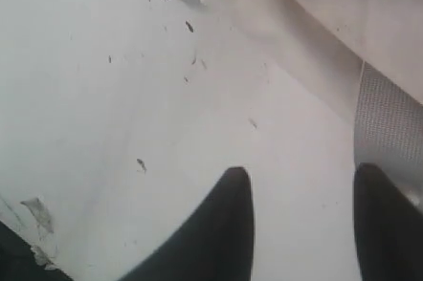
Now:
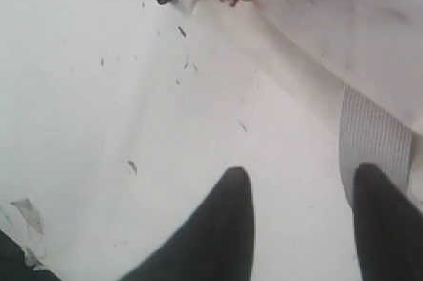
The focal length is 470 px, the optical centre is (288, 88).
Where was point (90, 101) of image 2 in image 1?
[97, 99]
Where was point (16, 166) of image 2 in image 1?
[25, 165]
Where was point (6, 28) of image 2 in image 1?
[12, 25]
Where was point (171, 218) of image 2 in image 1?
[181, 217]
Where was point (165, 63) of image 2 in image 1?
[172, 59]
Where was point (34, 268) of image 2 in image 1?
[45, 267]
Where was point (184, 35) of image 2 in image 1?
[191, 30]
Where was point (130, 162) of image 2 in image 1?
[139, 161]
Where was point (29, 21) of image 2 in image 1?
[35, 18]
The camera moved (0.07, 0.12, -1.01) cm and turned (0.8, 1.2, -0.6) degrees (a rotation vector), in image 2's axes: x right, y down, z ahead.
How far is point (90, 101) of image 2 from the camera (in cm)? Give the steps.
In image 1: (97, 99)
Lens distortion: small
With the camera's turn undone = (97, 99) rotated by (-0.8, -1.2, 0.6) degrees = (85, 104)
Disparity in x = 85 - 90 = -5 px, too small to triangulate
Depth by eye ~ 37.6 cm
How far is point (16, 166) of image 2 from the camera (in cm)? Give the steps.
In image 1: (25, 165)
Lens distortion: small
With the camera's turn undone = (25, 165) rotated by (-0.8, -1.2, 0.6) degrees = (10, 170)
Disparity in x = 10 - 16 = -6 px, too small to triangulate
Depth by eye ~ 42.3 cm
